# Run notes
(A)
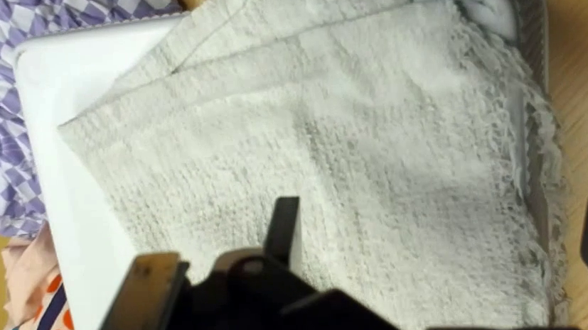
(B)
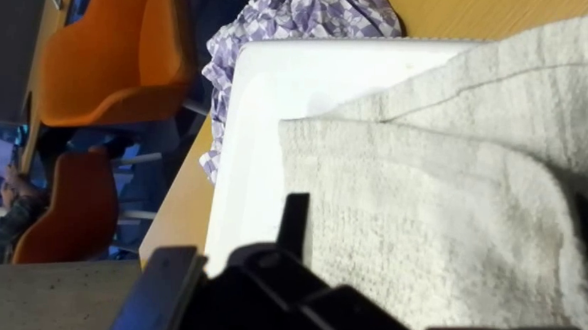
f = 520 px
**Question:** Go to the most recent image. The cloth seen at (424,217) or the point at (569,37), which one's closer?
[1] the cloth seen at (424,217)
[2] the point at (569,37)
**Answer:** 2

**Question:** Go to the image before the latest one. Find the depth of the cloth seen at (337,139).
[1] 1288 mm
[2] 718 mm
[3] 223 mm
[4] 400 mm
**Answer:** 3

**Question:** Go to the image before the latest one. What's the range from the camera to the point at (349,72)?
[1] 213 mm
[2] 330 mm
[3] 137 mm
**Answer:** 1

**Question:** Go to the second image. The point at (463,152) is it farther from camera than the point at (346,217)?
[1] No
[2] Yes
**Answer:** 1

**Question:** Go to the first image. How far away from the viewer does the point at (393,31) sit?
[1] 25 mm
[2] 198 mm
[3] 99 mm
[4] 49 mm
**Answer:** 2

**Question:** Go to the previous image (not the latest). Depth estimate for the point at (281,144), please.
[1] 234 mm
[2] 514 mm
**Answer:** 1

